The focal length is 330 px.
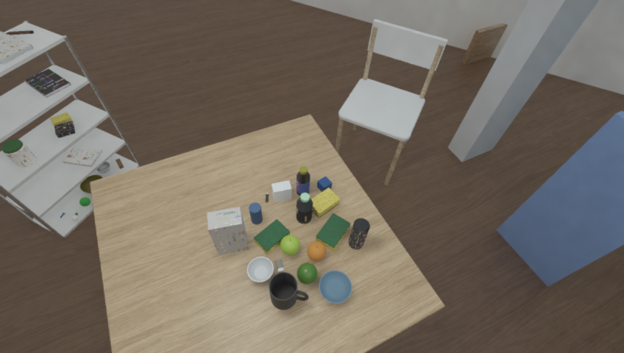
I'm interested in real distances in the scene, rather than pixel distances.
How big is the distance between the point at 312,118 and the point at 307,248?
26.13 inches

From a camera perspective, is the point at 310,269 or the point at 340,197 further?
the point at 340,197

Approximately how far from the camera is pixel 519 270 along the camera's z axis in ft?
6.28

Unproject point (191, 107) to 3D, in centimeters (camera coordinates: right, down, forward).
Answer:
(-94.5, -54.0, 261.0)

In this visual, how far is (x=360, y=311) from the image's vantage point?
1.03m

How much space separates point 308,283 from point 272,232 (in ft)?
0.71

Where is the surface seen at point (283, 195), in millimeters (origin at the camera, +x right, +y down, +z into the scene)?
(-105, 72, 1234)

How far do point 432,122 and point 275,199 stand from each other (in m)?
1.84

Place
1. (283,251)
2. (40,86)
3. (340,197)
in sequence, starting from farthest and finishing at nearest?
(40,86)
(340,197)
(283,251)

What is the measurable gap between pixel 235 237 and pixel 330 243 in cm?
31.5

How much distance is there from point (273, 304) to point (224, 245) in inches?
9.58

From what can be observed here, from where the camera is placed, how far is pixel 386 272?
3.632 feet

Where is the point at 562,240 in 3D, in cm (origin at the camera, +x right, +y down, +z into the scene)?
(126.7, 32.2, 168.1)

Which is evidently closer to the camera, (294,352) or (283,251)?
(294,352)

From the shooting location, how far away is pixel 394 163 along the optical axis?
6.743 feet

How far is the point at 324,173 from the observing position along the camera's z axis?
1347 millimetres

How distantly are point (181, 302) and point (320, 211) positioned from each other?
535mm

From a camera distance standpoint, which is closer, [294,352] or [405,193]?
[294,352]

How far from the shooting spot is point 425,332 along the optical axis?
1.69 m

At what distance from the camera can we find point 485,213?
2.14 metres

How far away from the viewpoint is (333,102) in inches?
107.08

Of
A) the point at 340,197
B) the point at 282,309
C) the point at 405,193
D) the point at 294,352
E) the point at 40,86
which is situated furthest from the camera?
the point at 405,193

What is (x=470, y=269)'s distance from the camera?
190.3cm
